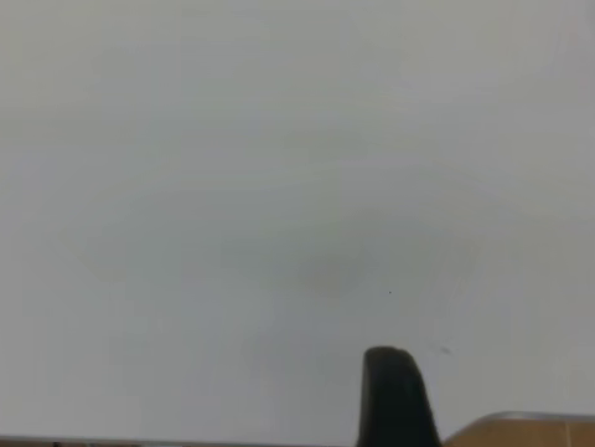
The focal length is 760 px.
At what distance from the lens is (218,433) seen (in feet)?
1.525

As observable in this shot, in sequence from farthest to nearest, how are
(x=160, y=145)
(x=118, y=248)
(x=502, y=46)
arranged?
(x=502, y=46)
(x=160, y=145)
(x=118, y=248)

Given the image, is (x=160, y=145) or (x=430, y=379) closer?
(x=430, y=379)

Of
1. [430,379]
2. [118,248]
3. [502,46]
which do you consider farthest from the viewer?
[502,46]

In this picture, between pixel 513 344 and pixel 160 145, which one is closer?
pixel 513 344

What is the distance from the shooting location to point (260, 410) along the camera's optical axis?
1.544 ft

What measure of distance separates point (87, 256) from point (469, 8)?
350 mm

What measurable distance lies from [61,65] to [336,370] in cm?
52.7

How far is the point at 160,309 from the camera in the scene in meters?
0.499

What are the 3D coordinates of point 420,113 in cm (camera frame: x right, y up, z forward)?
(9.1, 8.1, 56.5)

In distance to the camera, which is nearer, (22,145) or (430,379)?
(430,379)

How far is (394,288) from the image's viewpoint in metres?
0.505

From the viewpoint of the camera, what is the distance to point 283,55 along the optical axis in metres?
0.589

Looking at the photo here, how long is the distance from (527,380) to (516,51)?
25.4cm

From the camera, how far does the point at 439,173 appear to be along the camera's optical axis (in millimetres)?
544

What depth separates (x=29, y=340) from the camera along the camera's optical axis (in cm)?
49.0

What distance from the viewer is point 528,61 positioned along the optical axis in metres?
0.585

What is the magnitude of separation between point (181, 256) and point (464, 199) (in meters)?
0.200

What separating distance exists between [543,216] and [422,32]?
0.572ft

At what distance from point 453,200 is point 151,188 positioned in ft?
0.697

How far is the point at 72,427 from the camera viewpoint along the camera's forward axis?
46.6 cm

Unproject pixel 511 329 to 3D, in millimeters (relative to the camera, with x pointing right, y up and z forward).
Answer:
(136, -68, 494)

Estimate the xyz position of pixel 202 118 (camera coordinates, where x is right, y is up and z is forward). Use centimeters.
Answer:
(-7.1, 7.8, 56.4)
